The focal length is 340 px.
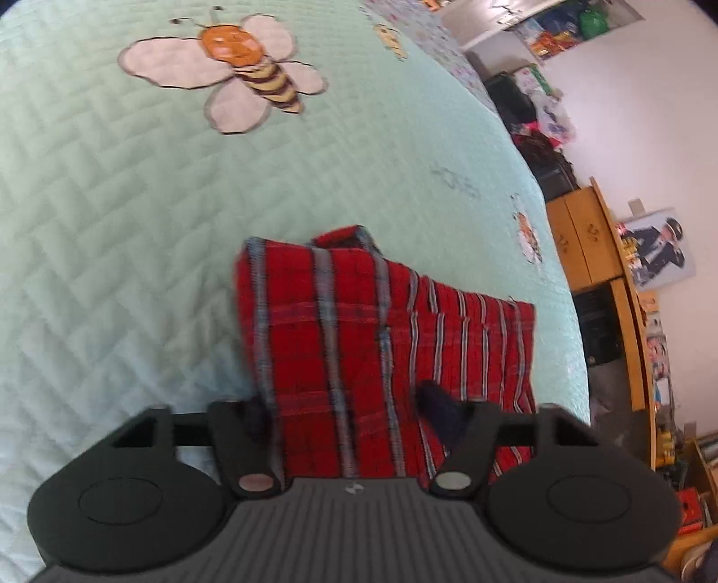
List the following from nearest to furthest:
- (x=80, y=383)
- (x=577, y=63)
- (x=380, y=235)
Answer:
1. (x=80, y=383)
2. (x=380, y=235)
3. (x=577, y=63)

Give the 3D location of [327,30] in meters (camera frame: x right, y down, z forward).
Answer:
(-0.026, -0.308, 0.285)

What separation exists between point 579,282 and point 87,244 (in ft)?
5.739

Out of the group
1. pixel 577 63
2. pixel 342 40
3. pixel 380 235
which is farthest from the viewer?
pixel 577 63

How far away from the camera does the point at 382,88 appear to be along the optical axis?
31.7 cm

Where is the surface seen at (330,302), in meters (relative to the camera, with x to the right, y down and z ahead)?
(-0.009, -0.001, 0.137)

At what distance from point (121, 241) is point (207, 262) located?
4.0 cm

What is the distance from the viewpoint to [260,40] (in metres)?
0.203

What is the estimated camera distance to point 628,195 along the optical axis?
5.176ft

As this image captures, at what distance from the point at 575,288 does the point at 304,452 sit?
168.2 cm

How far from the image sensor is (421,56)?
1.608ft

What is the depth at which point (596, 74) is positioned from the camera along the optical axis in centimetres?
143.3

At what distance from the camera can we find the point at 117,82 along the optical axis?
0.116 metres

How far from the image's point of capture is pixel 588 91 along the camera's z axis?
1.516 meters

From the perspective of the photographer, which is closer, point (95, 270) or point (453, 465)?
point (453, 465)

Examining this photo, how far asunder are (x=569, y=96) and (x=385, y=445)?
256.8cm

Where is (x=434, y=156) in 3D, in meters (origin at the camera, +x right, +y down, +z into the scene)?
(0.095, -0.167, 0.347)

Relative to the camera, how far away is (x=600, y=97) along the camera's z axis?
4.854 ft

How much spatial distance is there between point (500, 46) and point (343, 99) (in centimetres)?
252.4

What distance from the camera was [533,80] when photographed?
166.9cm

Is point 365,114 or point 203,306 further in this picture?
point 365,114

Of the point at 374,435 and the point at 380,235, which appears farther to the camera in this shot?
the point at 380,235

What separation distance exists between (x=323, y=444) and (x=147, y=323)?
85mm
